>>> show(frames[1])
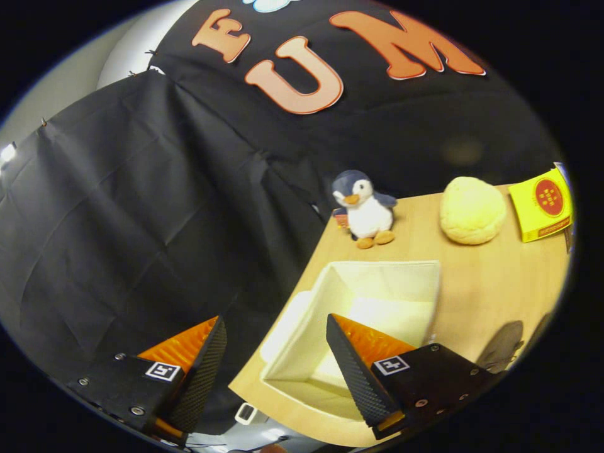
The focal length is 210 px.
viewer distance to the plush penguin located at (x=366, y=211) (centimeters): 53.4
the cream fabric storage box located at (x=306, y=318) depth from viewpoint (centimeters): 30.7
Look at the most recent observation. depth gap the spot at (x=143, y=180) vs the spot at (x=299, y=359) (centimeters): 38.0
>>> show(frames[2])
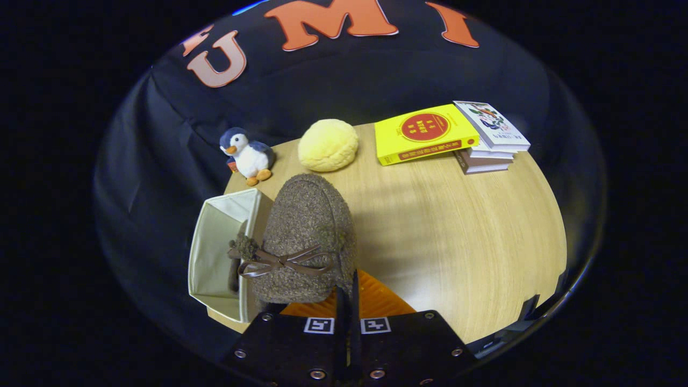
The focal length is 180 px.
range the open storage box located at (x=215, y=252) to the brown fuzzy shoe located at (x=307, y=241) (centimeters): 36.8
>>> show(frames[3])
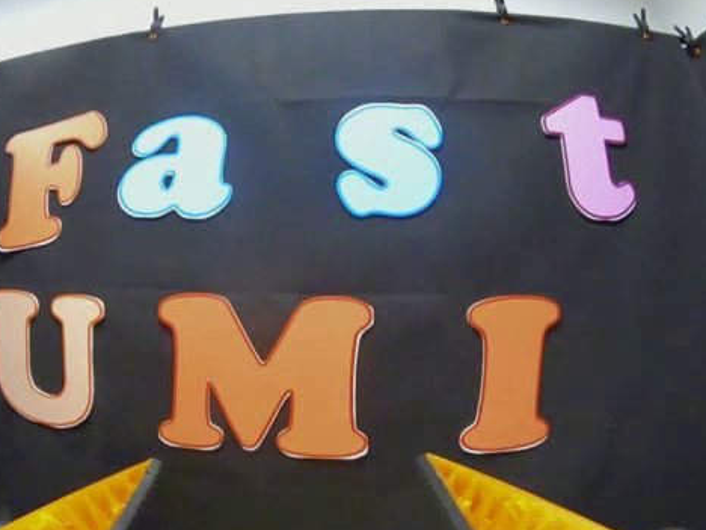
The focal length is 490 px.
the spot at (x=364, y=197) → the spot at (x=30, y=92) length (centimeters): 99.7
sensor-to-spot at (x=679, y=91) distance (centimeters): 86.1
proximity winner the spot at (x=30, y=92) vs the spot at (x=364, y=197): spot at (x=364, y=197)
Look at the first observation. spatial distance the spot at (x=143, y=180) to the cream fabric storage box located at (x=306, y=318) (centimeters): 85.9
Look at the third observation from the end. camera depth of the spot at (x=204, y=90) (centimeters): 72.5
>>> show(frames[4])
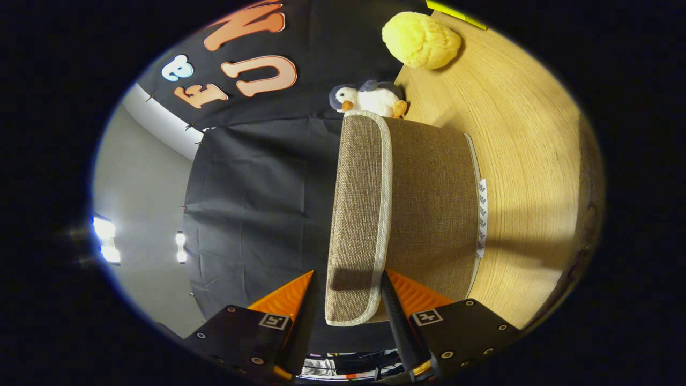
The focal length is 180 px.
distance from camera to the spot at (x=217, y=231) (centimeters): 96.7
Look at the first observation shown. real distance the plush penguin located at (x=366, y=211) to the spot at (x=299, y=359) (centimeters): 42.9
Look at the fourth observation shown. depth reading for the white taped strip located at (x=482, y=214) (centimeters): 17.9
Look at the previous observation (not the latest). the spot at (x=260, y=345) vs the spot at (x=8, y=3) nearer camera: spot at (x=260, y=345)
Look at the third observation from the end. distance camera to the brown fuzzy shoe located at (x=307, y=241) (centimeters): 12.1
